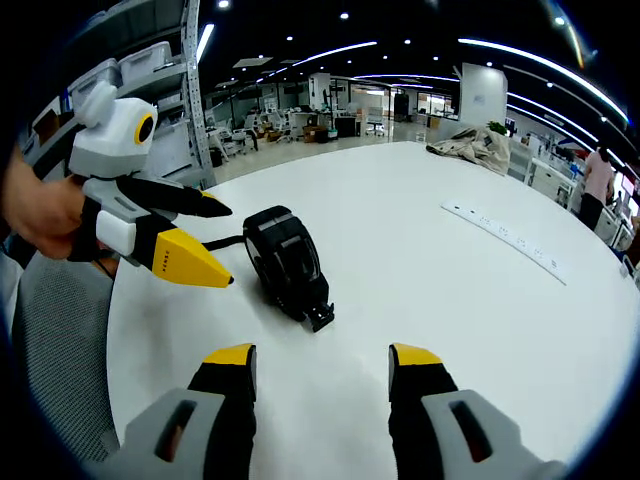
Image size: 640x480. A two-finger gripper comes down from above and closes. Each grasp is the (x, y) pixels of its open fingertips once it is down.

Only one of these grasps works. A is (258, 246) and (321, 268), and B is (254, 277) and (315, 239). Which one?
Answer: B

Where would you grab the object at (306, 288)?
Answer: [[250, 273], [314, 239]]

